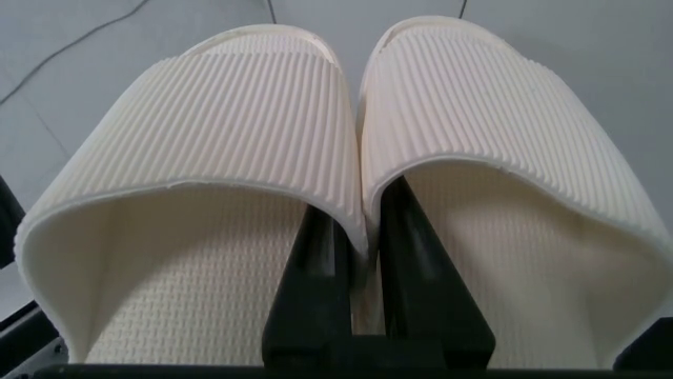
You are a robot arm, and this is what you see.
point (73, 134) depth from viewpoint: 0.815 m
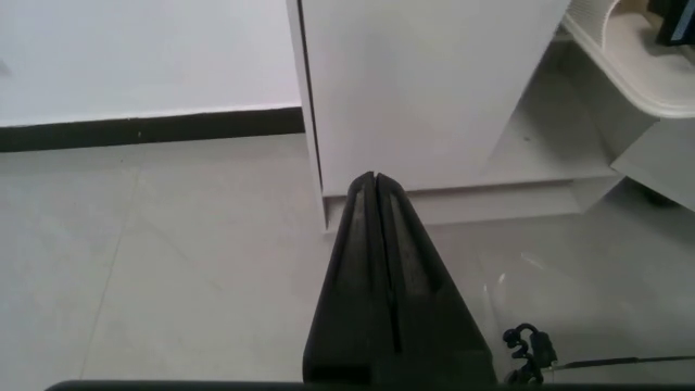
the floor at (163, 270) depth from viewpoint: 0.571 m
